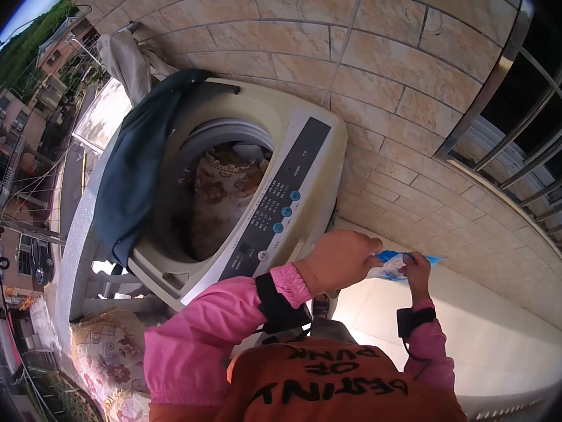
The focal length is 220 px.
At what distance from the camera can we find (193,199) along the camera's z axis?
775 millimetres

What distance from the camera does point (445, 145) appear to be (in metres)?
0.39

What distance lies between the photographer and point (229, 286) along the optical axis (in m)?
0.26

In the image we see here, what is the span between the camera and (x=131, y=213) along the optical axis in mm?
413

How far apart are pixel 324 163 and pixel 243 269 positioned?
257 millimetres

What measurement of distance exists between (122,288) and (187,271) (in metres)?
0.98

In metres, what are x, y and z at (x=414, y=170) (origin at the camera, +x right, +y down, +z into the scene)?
(0.402, -0.123, 0.553)

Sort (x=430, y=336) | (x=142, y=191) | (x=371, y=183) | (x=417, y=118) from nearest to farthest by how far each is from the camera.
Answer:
(x=430, y=336)
(x=417, y=118)
(x=142, y=191)
(x=371, y=183)

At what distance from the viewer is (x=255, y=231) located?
381 mm

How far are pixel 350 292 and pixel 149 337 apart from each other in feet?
3.88

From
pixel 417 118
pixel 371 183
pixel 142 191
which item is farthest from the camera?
pixel 371 183

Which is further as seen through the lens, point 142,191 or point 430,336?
point 142,191

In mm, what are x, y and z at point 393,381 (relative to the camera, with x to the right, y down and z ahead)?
(156, 232, 194)

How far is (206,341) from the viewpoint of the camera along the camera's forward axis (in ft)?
0.71

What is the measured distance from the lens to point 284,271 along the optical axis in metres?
0.27

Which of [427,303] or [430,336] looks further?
[427,303]

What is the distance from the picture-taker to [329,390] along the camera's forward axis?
0.608ft

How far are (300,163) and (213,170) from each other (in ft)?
1.41

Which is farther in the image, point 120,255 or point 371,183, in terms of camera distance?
point 371,183

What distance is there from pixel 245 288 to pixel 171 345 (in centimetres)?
11.7

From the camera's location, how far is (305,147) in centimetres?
41.5

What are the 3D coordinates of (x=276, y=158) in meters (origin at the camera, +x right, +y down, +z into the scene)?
(-0.008, -0.102, 0.412)

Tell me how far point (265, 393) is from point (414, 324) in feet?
1.28
